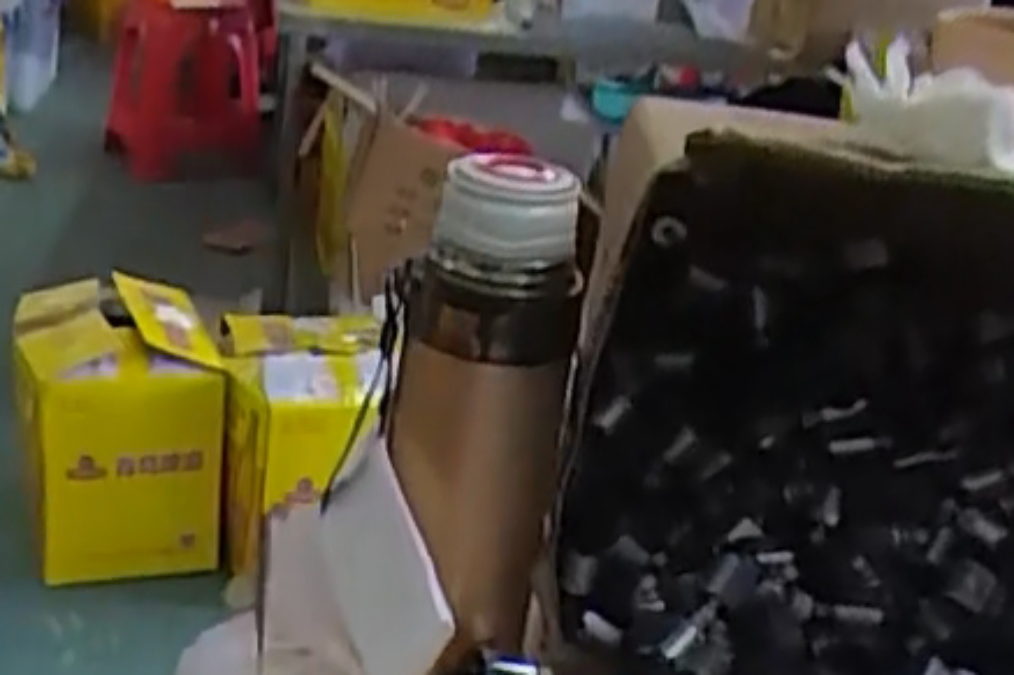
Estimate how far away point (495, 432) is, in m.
0.490
